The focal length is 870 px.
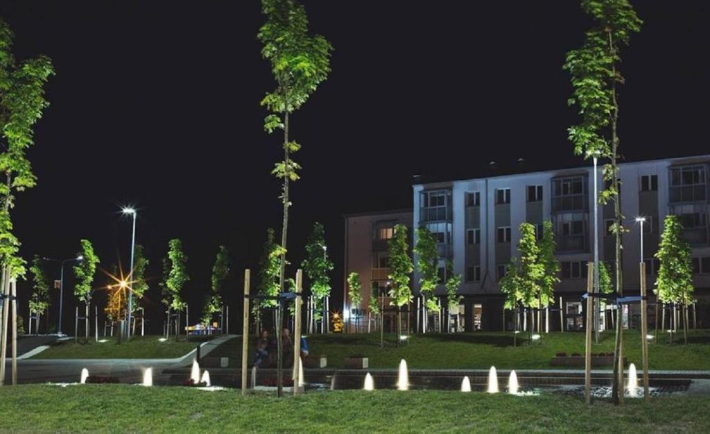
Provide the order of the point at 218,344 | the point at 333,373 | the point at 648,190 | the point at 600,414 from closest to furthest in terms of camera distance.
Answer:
the point at 600,414, the point at 333,373, the point at 218,344, the point at 648,190

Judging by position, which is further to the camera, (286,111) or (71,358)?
(71,358)

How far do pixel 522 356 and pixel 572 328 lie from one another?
3356cm

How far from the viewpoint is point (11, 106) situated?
23.4 metres

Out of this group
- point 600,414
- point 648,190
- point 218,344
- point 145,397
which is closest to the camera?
point 600,414

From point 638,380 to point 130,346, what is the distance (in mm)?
35094

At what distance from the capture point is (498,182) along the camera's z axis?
76375mm

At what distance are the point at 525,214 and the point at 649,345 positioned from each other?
1366 inches

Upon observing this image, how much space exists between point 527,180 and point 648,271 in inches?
515

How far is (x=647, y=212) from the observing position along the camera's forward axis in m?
69.1

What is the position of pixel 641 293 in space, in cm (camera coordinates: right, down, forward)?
(566, 151, 1727)

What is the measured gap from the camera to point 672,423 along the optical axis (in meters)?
14.0

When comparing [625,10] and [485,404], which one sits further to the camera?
[625,10]

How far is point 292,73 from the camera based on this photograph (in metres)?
21.3

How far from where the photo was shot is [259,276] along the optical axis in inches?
2790

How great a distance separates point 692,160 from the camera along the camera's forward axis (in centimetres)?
6731

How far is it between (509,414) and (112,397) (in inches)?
337

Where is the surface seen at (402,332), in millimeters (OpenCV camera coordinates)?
(3346, 8159, 61625)

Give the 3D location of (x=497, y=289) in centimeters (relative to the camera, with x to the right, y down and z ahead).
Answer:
(1233, 624, 7569)

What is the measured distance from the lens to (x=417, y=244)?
59.6m

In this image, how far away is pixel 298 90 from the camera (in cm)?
2125

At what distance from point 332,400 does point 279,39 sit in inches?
340

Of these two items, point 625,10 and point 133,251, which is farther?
point 133,251
